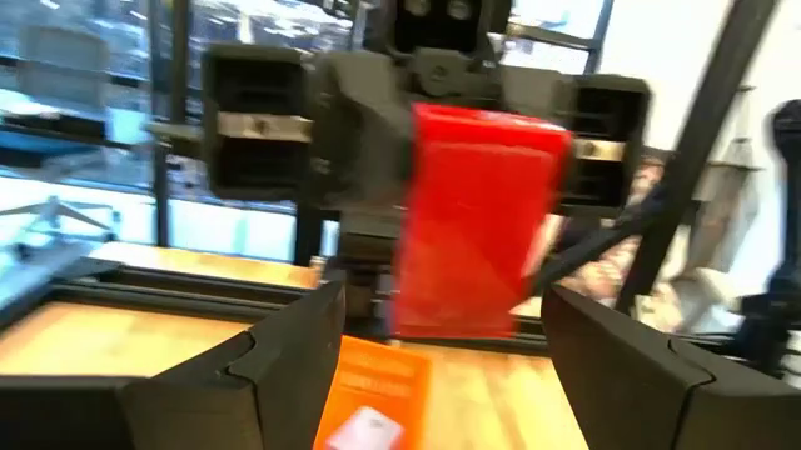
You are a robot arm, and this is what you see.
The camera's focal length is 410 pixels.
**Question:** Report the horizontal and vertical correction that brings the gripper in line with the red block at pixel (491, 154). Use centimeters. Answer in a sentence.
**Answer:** Shift it 1.0 cm to the right and 4.0 cm up.

